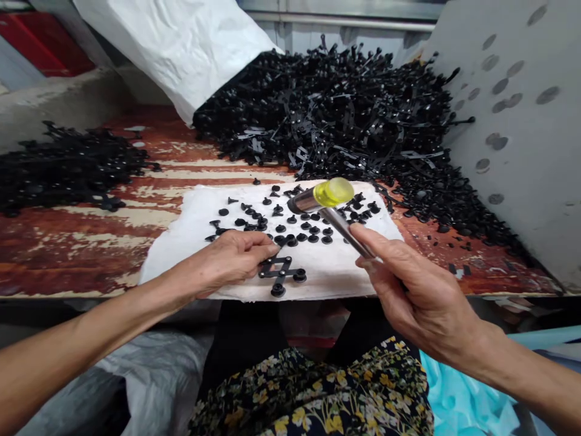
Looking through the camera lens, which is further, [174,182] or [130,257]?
[174,182]

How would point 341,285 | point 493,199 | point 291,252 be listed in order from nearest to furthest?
point 341,285 < point 291,252 < point 493,199

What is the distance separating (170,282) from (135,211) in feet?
0.894

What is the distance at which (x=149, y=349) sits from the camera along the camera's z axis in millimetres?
444

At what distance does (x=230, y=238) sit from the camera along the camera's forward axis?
196mm

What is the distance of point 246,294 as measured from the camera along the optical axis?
0.227 metres

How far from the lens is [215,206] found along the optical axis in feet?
1.048

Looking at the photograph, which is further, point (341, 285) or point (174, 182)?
point (174, 182)

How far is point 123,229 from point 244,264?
0.873ft

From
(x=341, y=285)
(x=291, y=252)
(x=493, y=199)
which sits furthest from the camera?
(x=493, y=199)

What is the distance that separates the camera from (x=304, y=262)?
24.6 cm

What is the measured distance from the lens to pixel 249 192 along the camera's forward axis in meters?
0.342

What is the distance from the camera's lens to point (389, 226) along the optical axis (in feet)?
0.921

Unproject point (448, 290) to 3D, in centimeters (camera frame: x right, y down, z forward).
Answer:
(10.2, 6.2, 11.5)

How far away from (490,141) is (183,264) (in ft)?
1.751

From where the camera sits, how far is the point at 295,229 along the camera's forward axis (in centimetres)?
28.3

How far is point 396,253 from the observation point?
0.128m

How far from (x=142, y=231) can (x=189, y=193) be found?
0.109m

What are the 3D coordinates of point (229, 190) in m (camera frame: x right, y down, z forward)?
(-0.110, -0.066, 0.349)

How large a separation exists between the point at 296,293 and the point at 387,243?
151 mm

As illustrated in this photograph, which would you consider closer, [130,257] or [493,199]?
[130,257]

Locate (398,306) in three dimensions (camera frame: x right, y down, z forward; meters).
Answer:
(0.079, 0.086, 0.132)

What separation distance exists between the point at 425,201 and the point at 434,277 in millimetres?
282
